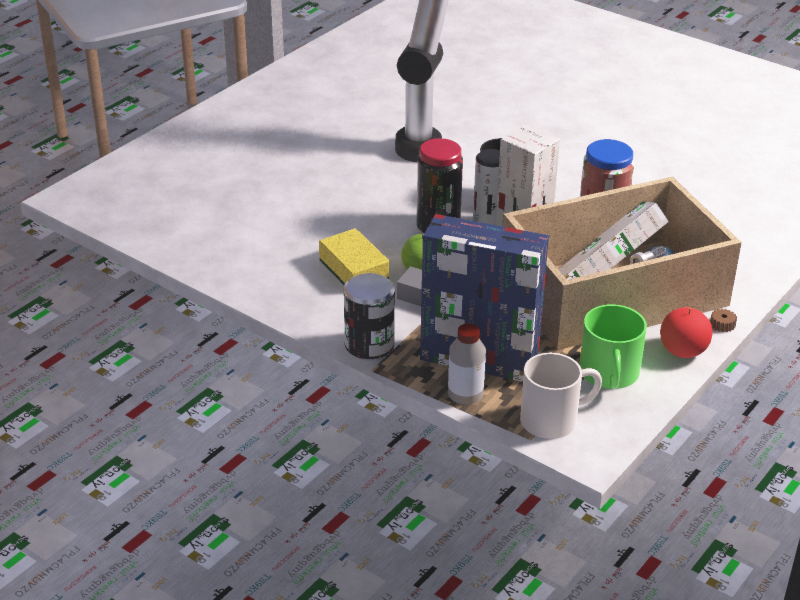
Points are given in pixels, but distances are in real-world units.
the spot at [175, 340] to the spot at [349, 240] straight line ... 99 centimeters.
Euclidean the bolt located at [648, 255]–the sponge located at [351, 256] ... 46 centimeters.
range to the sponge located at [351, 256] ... 221 centimeters.
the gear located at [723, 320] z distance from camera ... 213 centimeters.
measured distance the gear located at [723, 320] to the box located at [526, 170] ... 38 centimeters.
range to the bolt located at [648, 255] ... 215 centimeters.
